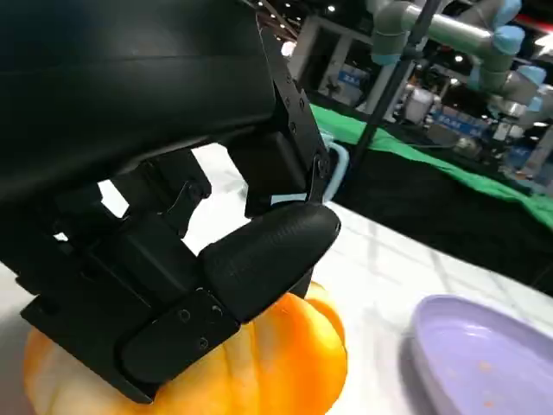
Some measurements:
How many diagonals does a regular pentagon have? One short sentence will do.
A regular pentagon has five diagonals.
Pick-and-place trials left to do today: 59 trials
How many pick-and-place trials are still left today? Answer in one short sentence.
There are 59 trials left to do today.
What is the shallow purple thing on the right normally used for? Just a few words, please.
Holding or serving food
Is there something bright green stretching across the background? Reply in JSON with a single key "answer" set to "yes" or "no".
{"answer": "yes"}
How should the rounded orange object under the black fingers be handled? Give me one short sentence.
Grip it gently around its sides so it isn't squashed or dropped.
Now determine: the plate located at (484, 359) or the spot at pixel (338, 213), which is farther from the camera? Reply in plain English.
It would be the spot at pixel (338, 213).
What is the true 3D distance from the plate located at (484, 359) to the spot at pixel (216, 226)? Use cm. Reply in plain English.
I'd say 21.7 centimetres.
